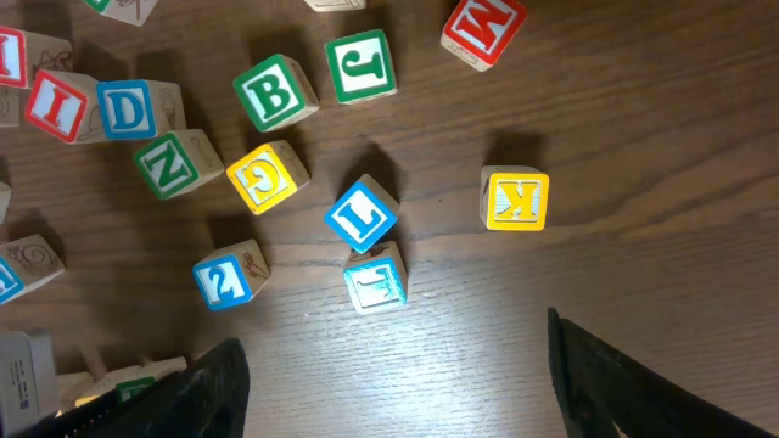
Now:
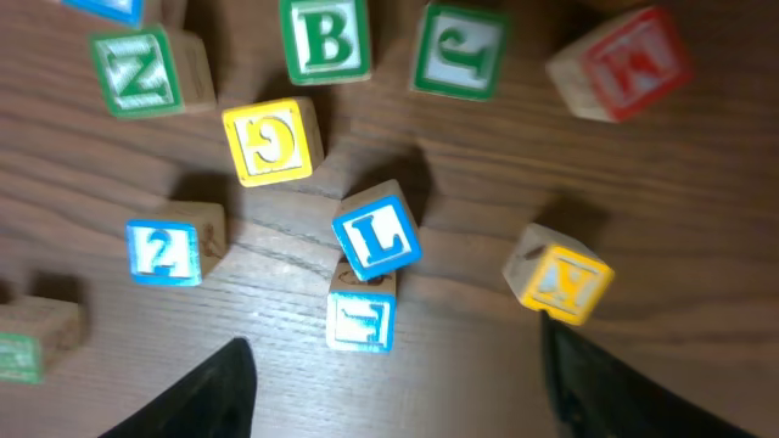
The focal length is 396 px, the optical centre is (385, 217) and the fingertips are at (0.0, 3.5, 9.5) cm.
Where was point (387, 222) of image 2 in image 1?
[362, 203]
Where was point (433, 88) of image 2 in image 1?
[353, 97]
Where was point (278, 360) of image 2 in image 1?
[338, 347]
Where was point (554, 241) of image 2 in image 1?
[493, 171]
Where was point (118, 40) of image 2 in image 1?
[150, 151]
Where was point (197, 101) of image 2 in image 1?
[210, 170]
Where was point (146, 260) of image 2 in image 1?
[214, 292]
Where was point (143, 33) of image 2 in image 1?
[162, 140]
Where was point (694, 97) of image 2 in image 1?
[566, 19]
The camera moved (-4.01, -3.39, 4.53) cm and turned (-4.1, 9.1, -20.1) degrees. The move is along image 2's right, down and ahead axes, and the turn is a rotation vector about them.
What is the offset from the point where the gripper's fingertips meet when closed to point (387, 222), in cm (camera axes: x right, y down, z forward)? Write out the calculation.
In image 1: (362, 203)
Lens distortion: small
Corrected for the turn = (362, 203) rotated by (4.1, -9.1, 20.1) degrees = (310, 156)
Parallax in x = 310 − 387 = -77 px
Pixels from centre = 310 − 385 = -75 px
Depth = (focal length × move right − pixels from centre × move ahead) / parallax = (396 × (-4.01) − (-75) × 4.53) / (-77) = (-1587.96 − (-339.75)) / (-77) = -1248.21 / (-77) = 16.2 cm
Right of the camera = (x − centre x) × depth / focal length = (387 − 385) × 16.2 / 396 = 0.1 cm
Down from the camera = (y − centre y) × depth / focal length = (222 − 217) × 16.2 / 396 = 0.2 cm
Offset = (right, down, depth) − fingertips = (0.1, 0.2, 16.2) − (0.0, 3.5, 9.5) = (0.1, -3.3, 6.7) cm
Between the fingers? no
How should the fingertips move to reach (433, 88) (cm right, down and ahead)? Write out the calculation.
In image 1: (353, 97)
Lens distortion: small
Corrected for the turn = (353, 97) rotated by (4.1, -9.1, 20.1) degrees = (339, 48)
Parallax in x = 339 − 433 = -94 px
Pixels from centre = 339 − 385 = -46 px
Depth = (focal length × move right − pixels from centre × move ahead) / parallax = (396 × (-4.01) − (-46) × 4.53) / (-94) = (-1587.96 − (-208.38)) / (-94) = -1379.58 / (-94) = 14.7 cm
Right of the camera = (x − centre x) × depth / focal length = (433 − 385) × 14.7 / 396 = 1.8 cm
Down from the camera = (y − centre y) × depth / focal length = (88 − 217) × 14.7 / 396 = -4.8 cm
Offset = (right, down, depth) − fingertips = (1.8, -4.8, 14.7) − (0.0, 3.5, 9.5) = (1.8, -8.3, 5.2) cm
Between the fingers? no
